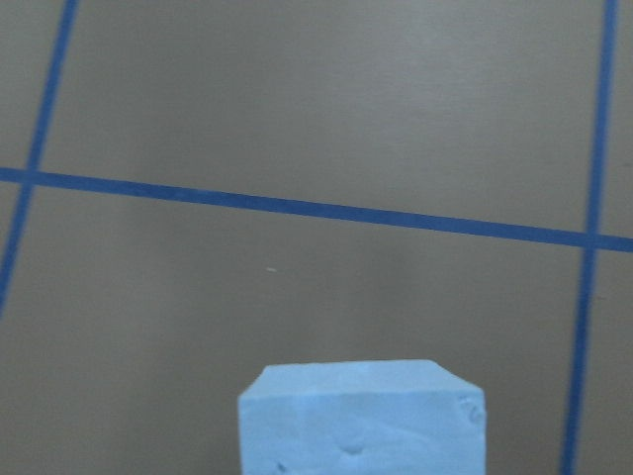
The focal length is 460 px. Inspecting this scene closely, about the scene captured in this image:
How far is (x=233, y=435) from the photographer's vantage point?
30.1cm

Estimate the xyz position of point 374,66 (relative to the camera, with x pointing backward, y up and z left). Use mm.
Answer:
(-333, 123, -42)

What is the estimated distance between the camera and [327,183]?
0.322m

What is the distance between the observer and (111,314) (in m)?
0.310

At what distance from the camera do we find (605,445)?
0.301m

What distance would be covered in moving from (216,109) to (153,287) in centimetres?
13.3

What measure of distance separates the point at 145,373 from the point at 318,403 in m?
0.221

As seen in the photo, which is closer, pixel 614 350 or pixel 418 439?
pixel 418 439

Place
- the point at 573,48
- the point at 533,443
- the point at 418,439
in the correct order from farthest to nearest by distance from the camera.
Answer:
1. the point at 573,48
2. the point at 533,443
3. the point at 418,439

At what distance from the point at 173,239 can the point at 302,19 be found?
0.612ft

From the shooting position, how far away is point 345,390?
12.5 centimetres

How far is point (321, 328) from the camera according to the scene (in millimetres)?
310

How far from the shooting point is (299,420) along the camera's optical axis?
0.122 meters

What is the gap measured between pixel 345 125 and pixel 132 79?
0.519 feet

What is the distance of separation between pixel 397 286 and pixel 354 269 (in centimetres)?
3.1

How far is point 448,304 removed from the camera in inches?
12.29

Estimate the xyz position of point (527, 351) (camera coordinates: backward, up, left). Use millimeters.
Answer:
(-308, -78, -143)

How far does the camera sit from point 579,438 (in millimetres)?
301

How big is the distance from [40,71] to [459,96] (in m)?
0.305

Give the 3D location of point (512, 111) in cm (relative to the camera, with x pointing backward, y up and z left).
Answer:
(-32.9, 9.0, -14.2)

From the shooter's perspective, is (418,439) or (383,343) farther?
(383,343)

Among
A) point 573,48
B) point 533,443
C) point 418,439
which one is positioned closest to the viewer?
point 418,439
